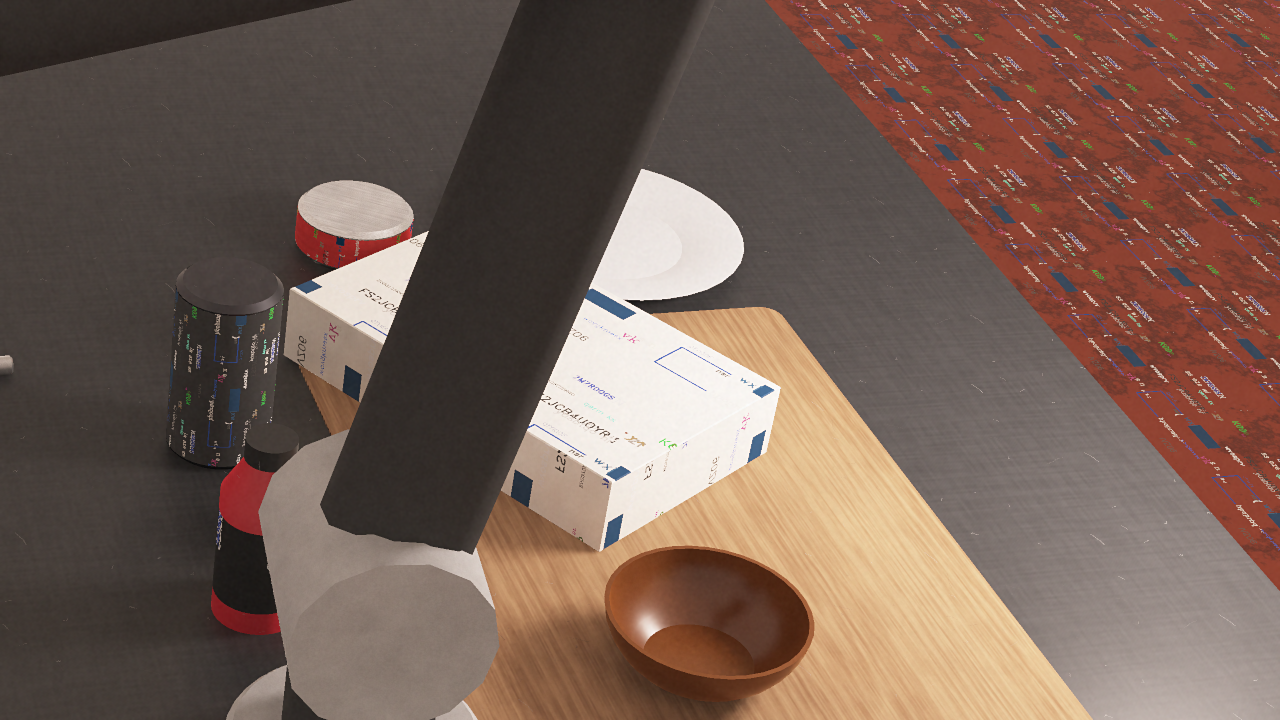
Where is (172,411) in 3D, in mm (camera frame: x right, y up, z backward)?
(-294, -32, -1523)

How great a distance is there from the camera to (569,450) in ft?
4.97

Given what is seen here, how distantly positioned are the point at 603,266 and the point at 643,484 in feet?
1.09

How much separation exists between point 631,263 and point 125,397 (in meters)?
0.42

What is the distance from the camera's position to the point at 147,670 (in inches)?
53.58

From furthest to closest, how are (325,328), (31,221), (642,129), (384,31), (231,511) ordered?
(384,31) → (31,221) → (325,328) → (231,511) → (642,129)

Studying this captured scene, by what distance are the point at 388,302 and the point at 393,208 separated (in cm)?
17.1

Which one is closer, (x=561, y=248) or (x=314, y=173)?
(x=561, y=248)

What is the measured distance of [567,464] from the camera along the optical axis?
1.51 meters

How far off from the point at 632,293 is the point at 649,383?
191mm

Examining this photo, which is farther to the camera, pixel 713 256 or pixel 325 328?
pixel 713 256

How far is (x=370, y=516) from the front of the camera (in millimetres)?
1177

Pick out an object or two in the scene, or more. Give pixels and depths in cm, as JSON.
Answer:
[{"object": "bowl", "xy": [707, 622], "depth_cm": 146.7}]

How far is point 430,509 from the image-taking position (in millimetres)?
1171

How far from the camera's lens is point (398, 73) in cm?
205.8

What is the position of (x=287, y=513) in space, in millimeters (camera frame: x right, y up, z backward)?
(-178, -78, -1225)

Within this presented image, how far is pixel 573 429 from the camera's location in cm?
153.5

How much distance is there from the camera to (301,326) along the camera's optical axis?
1632 millimetres
